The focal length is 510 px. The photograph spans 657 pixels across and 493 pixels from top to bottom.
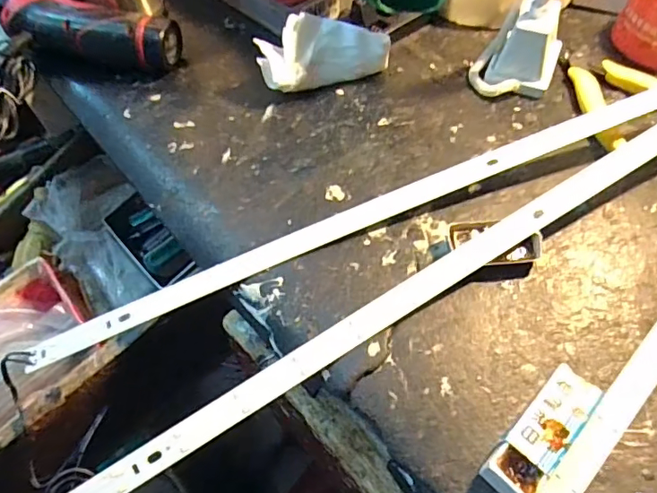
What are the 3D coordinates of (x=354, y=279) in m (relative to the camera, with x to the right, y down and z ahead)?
(0.014, 0.018, 0.281)

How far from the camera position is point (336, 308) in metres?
0.272

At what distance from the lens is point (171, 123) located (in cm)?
37.7

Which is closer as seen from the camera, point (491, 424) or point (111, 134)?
point (491, 424)

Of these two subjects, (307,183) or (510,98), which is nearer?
(307,183)

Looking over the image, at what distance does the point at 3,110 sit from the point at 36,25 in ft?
0.228

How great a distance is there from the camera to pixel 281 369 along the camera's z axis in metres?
0.255

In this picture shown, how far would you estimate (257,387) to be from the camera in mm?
253

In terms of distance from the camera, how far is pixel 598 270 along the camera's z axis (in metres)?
0.274

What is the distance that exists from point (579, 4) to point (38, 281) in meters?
0.519

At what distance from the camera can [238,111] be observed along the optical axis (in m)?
0.380

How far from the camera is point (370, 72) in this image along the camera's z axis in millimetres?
382

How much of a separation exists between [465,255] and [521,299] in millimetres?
37

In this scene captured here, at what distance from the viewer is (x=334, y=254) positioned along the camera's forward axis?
29.3cm

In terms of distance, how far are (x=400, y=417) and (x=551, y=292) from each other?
0.106 meters

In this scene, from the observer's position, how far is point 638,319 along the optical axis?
0.256m

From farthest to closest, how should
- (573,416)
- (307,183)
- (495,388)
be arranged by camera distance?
(307,183) > (495,388) > (573,416)

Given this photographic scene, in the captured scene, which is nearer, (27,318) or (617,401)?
(617,401)

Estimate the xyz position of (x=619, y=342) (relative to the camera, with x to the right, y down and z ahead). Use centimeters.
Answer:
(14.5, 4.8, 25.0)

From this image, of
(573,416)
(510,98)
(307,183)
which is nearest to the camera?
(573,416)

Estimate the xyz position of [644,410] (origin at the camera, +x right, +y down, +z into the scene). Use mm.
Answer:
(147, 77, 233)

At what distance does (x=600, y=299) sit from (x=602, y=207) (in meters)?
0.066

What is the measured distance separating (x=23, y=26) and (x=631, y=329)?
462 millimetres
